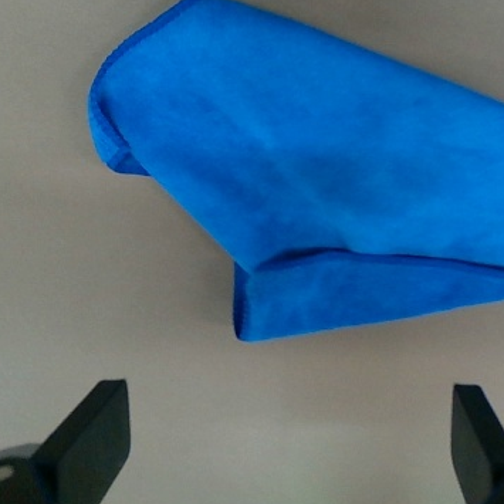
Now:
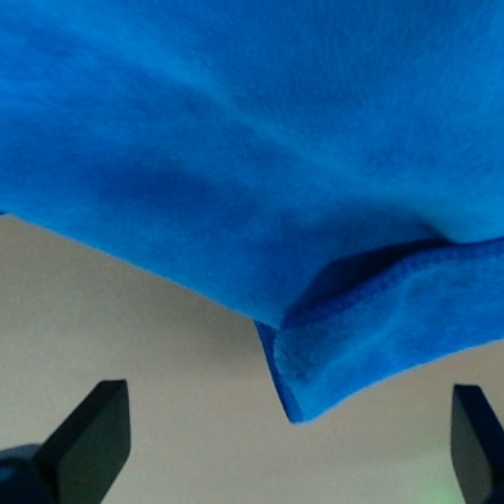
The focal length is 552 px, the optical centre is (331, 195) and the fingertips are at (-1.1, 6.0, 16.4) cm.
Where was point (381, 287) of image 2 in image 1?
[310, 262]
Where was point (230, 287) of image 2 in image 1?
[236, 242]
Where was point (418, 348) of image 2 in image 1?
[320, 317]
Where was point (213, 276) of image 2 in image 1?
[231, 233]
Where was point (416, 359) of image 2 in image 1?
[318, 325]
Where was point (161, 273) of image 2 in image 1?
[205, 224]
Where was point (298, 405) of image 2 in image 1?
[250, 320]
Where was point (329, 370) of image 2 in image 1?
[271, 306]
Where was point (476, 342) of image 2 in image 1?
[352, 322]
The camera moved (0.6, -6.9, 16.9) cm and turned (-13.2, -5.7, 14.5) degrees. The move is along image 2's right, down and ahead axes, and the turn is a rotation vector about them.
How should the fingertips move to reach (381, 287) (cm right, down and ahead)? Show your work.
Same point in image 1: (310, 262)
Lens distortion: small
Corrected for the turn = (310, 262) rotated by (13.2, 5.7, -14.5) degrees = (366, 132)
Shift in y = 132 - 287 = -155 px
Pixels from centre = 132 - 195 = -63 px
Depth = (focal length * move down - pixels from centre * move ahead) / shift = (552 * (-6.9) - (-63) * 16.9) / (-155) = (-3808.8 - (-1064.7)) / (-155) = -2744.1 / (-155) = 17.7 cm
Right of the camera = (x - centre x) * depth / focal length = (381 - 331) * 17.7 / 552 = 1.6 cm
Down from the camera = (y - centre y) * depth / focal length = (287 - 195) * 17.7 / 552 = 2.9 cm
From the fingertips = (right, down, depth) - fingertips = (1.6, 2.9, 17.7) - (-1.1, 6.0, 16.4) = (2.7, -3.1, 1.3) cm
Between the fingers? no
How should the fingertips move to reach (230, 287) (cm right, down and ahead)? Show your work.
Same point in image 1: (236, 242)
Lens distortion: small
Corrected for the turn = (236, 242) rotated by (13.2, 5.7, -14.5) degrees = (290, 131)
Shift in y = 131 - 287 = -156 px
Pixels from centre = 131 - 195 = -64 px
Depth = (focal length * move down - pixels from centre * move ahead) / shift = (552 * (-6.9) - (-64) * 16.9) / (-156) = (-3808.8 - (-1081.6)) / (-156) = -2727.2 / (-156) = 17.5 cm
Right of the camera = (x - centre x) * depth / focal length = (230 - 331) * 17.5 / 552 = -3.2 cm
Down from the camera = (y - centre y) * depth / focal length = (287 - 195) * 17.5 / 552 = 2.9 cm
From the fingertips = (right, down, depth) - fingertips = (-3.2, 2.9, 17.5) - (-1.1, 6.0, 16.4) = (-2.1, -3.1, 1.1) cm
Between the fingers? no
